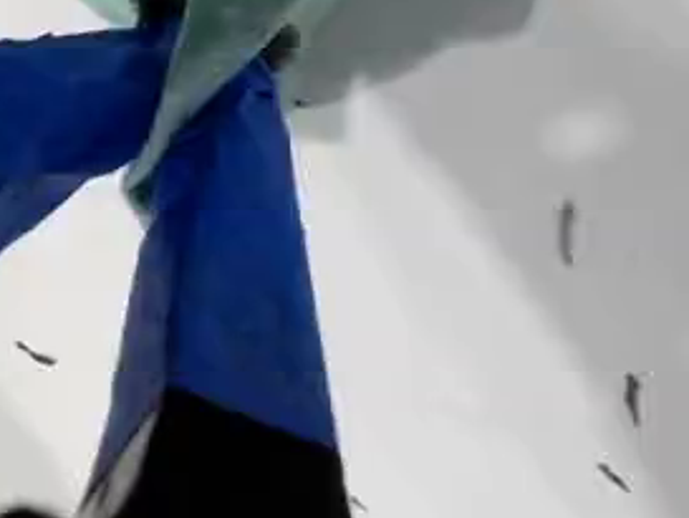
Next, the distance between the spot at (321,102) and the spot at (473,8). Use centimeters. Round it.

3

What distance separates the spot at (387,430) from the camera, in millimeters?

249

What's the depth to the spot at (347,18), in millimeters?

209

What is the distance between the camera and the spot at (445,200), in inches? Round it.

9

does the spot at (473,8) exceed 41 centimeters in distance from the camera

Nope

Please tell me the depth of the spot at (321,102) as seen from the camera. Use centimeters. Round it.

22

